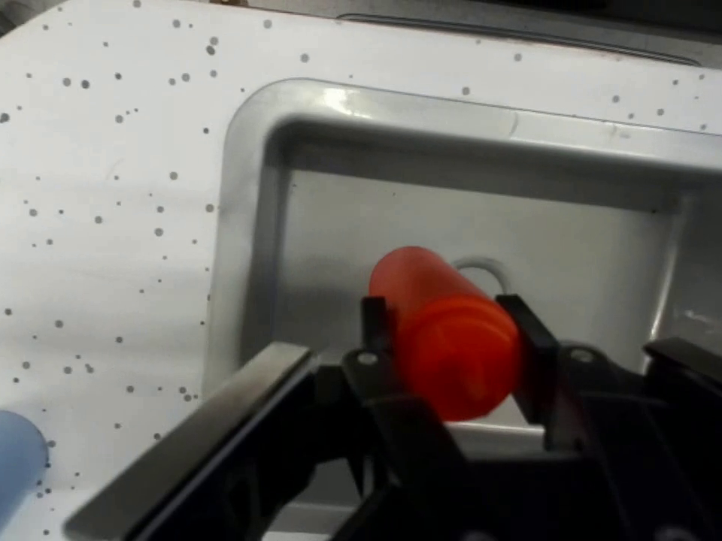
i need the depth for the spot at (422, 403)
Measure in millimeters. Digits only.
101
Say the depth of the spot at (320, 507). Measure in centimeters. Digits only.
22.6
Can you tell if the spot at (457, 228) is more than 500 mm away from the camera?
No
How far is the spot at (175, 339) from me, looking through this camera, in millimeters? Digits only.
216
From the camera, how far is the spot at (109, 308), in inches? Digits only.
8.3
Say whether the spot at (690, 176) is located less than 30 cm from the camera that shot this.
Yes
